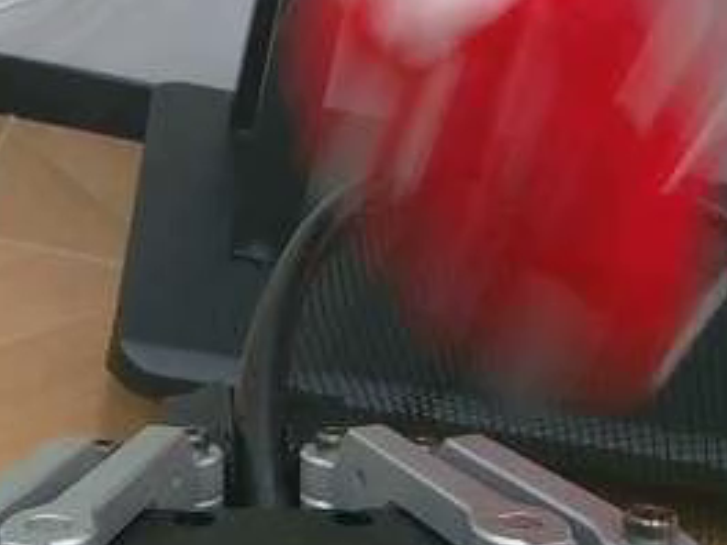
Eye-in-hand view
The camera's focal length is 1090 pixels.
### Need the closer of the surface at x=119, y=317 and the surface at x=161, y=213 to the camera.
The surface at x=119, y=317.

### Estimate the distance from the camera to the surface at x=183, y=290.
0.670 m.

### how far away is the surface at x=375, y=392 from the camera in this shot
0.637 m.

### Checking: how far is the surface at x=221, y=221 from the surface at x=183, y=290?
0.096 m.

